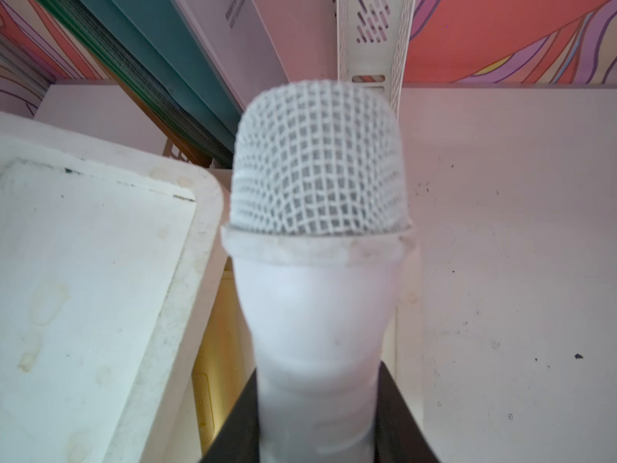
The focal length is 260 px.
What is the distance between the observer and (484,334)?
321 mm

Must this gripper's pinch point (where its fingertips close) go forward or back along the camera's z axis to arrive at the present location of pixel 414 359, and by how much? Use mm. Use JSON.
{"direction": "forward", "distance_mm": 39}

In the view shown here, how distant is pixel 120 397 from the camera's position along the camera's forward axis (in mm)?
130

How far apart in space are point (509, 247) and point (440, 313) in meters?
0.13

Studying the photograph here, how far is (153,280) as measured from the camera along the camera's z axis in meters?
0.15

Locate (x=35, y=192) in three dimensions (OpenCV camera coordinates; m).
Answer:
(-0.182, -0.024, 0.178)

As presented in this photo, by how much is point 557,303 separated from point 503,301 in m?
0.06

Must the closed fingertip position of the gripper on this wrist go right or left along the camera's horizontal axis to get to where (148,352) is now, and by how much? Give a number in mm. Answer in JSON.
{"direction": "left", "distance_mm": 78}

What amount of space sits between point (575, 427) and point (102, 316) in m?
0.46

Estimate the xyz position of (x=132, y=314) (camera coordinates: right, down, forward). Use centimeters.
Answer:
(-9.4, 4.1, 14.2)

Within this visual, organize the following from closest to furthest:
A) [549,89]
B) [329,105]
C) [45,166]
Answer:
[329,105] → [45,166] → [549,89]

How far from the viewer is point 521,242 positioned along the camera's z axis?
0.35m

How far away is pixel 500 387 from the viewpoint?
30.3 cm

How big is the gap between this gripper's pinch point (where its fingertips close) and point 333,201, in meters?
0.07

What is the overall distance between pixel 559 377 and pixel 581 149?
31.0 centimetres

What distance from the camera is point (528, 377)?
30.1 cm

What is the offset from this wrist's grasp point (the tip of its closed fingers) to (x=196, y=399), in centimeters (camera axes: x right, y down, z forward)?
(-7.5, 4.9, 7.3)

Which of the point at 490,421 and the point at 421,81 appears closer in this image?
the point at 490,421

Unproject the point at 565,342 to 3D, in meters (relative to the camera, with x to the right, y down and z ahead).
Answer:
(0.314, 0.126, 0.306)

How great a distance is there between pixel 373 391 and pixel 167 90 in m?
0.29

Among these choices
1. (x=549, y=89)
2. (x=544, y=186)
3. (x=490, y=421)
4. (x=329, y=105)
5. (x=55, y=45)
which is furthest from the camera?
(x=55, y=45)

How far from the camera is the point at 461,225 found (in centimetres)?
36.5

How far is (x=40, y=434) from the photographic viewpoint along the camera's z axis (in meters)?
0.13

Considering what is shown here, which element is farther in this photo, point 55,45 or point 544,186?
point 55,45

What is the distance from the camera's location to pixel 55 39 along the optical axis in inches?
20.80

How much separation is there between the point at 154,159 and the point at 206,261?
0.07 meters

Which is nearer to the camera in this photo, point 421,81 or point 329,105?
point 329,105
